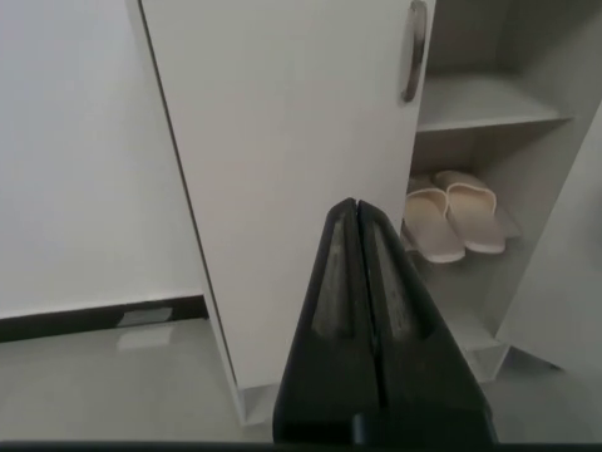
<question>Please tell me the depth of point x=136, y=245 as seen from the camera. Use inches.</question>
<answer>About 34 inches.</answer>
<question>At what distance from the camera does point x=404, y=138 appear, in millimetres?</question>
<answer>About 481 millimetres.</answer>
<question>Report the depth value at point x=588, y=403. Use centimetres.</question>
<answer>About 81 centimetres.</answer>
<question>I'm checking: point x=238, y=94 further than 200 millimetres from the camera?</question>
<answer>Yes.</answer>
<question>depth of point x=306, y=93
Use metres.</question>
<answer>About 0.43 metres.</answer>
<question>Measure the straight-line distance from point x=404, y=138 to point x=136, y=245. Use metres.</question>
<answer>About 0.62 metres.</answer>
